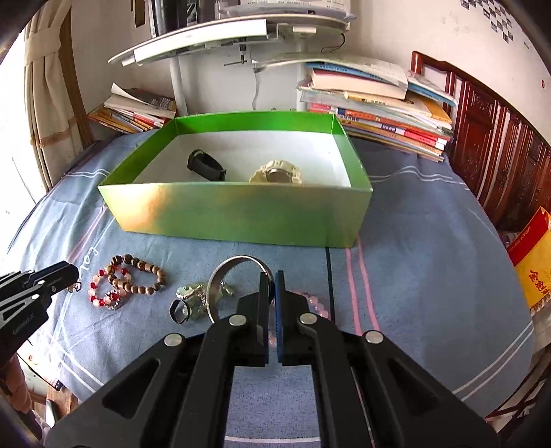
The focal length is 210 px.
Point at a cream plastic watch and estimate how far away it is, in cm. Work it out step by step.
Position in the image: (280, 171)
Opposite edges: (256, 170), (301, 172)
Span in pixels = √((301 − 256)² + (172 − 170)²) = 45 px
True span ≈ 5.5 cm
Distance = focal length × true span / span in pixels = 210 × 5.5 / 45 = 25.7 cm
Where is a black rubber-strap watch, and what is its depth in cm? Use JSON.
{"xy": [201, 164], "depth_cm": 28.4}
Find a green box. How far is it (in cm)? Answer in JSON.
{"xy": [312, 213], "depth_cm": 17.6}
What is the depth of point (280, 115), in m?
0.304
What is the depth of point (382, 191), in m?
0.266
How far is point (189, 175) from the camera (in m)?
0.299
